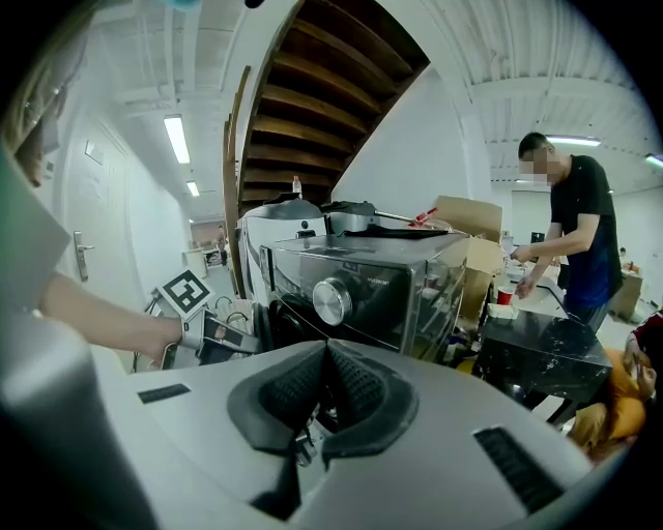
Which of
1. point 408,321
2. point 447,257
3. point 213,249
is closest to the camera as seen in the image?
point 408,321

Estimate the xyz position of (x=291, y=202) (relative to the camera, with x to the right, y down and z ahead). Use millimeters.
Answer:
(-236, -370, 922)

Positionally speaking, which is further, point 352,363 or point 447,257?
point 447,257

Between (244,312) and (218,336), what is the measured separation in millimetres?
1093

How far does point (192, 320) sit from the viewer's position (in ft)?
0.538

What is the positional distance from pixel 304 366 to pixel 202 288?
8.41 inches

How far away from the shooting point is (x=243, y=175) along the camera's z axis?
1.327 m

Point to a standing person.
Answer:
(574, 238)

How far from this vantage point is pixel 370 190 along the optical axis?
5.540 feet

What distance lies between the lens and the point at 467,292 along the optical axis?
691 mm

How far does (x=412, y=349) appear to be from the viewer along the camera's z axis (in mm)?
171

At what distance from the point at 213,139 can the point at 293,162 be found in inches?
68.08

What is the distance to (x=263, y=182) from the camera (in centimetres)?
154.7

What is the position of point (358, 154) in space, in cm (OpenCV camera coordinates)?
(34.7, -127.6, 163.4)

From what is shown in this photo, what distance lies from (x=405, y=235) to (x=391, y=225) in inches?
46.93

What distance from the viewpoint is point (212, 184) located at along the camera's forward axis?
314.2cm

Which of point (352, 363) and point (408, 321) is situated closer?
point (352, 363)

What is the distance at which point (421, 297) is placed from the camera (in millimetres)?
155
